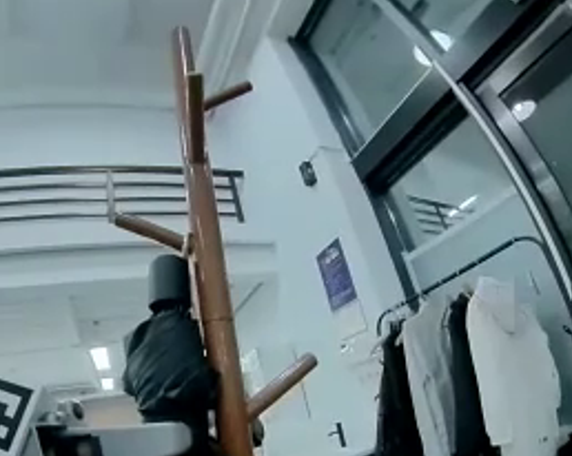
**What depth does the camera see the stand near 202,262 at?**
0.31m

**Which is closer to the camera if you compare the spot at pixel 331,125 and the spot at pixel 475,175?**
The spot at pixel 475,175

**Please tell me the depth of the spot at pixel 32,162 as seen from the camera.**
2.78m

**How far from the camera would you say the spot at pixel 346,390 is?**
2.05m

**From where the camera stands, is the spot at pixel 123,237 or the spot at pixel 205,74 closer?**
The spot at pixel 123,237

